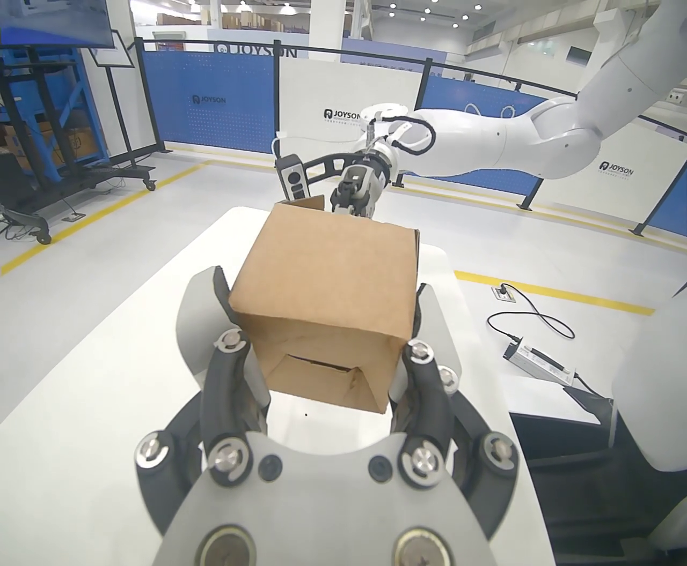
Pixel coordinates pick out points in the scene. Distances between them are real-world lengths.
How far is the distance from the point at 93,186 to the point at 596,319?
3893 mm

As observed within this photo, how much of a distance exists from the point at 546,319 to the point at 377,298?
5.997 feet

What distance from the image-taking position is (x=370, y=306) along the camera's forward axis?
4.21 inches

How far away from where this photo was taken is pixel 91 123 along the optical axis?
2.165 meters

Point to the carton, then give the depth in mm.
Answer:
(327, 278), 113 mm

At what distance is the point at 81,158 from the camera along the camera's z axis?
2.126m

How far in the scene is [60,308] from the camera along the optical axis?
1109mm

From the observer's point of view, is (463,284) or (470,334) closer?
(470,334)

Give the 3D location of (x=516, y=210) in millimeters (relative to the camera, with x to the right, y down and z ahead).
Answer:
(2098, -865, 2784)

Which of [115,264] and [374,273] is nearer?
[374,273]

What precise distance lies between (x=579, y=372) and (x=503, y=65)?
4981 millimetres

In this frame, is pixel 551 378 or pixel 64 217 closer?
pixel 551 378

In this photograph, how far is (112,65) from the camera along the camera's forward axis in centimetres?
192.1

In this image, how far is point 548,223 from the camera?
8.432 ft

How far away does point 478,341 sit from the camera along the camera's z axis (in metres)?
0.443

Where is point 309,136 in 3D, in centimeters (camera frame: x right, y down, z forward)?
(-20.2, -166.6, 278.5)

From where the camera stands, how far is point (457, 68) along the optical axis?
2.234m

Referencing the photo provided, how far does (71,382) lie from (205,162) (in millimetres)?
3288
